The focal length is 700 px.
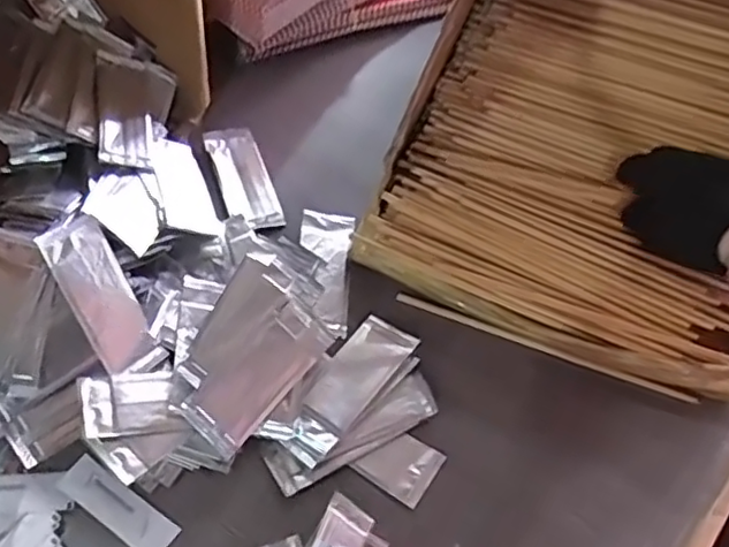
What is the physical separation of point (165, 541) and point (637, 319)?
37.5 cm

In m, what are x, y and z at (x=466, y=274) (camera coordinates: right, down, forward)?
(0.075, 0.002, 0.548)

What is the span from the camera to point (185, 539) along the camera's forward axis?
0.465m

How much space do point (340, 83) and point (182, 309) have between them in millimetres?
309

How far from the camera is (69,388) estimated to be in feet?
1.550

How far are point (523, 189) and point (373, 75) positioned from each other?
0.230 m

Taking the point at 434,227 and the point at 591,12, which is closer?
the point at 434,227

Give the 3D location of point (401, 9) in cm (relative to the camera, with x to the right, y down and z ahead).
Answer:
(3.5, -28.4, 79.8)

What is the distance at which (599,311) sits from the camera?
1.775 feet

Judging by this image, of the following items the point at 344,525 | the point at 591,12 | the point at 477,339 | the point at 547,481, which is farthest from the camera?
the point at 591,12

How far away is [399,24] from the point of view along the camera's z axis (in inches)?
31.31

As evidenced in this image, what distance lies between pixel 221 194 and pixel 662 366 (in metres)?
0.386

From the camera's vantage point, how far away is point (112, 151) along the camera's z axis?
577 mm

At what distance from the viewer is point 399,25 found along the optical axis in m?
0.793

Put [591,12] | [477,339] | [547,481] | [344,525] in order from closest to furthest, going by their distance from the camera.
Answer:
[344,525] < [547,481] < [477,339] < [591,12]

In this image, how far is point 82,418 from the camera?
46.2 cm

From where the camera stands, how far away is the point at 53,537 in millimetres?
451

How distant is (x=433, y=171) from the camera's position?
0.596m

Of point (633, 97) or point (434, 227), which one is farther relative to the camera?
point (633, 97)

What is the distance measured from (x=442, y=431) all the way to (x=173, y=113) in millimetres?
387

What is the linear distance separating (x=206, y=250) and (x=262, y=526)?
229mm

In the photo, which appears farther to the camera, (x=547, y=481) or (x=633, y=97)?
(x=633, y=97)

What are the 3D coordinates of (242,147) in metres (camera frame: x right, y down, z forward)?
(-0.119, -0.118, 0.670)
